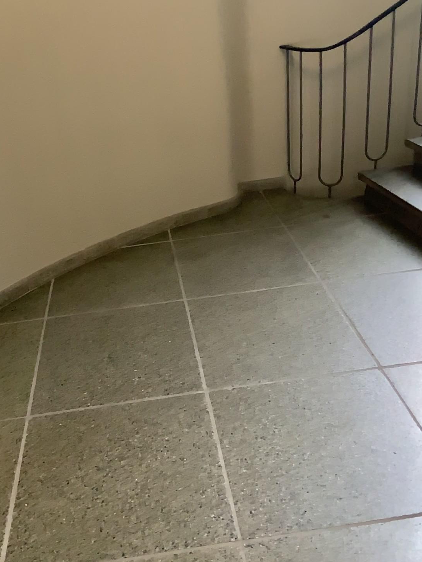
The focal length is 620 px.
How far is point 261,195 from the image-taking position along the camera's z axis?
165 inches

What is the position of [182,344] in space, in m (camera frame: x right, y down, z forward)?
(-0.12, 0.27, 2.65)

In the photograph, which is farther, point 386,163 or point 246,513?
point 386,163

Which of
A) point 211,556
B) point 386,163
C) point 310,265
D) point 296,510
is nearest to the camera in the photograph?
point 211,556

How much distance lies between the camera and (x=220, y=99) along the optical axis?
373 cm

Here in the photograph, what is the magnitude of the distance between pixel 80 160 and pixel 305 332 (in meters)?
1.52

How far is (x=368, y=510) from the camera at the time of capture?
5.93 ft

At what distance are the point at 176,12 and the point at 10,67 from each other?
1021 mm

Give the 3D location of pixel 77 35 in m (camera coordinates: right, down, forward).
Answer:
(-0.66, -1.22, 3.05)

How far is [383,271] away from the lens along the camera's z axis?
3.12m

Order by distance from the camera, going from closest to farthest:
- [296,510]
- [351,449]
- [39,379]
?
[296,510]
[351,449]
[39,379]

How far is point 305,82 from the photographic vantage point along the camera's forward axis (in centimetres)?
402

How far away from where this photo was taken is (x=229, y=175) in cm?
407

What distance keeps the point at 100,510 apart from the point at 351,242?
2141 mm

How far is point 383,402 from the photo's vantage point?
7.30ft

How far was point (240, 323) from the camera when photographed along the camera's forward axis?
2764 millimetres

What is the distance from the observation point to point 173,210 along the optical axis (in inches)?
150

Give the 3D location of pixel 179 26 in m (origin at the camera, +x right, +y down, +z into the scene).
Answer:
(-0.17, -1.39, 3.39)

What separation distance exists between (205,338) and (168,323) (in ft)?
0.73

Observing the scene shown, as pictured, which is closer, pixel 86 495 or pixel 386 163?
pixel 86 495

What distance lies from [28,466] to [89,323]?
2.99 ft

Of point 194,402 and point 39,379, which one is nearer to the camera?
point 194,402

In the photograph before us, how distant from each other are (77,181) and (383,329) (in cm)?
175
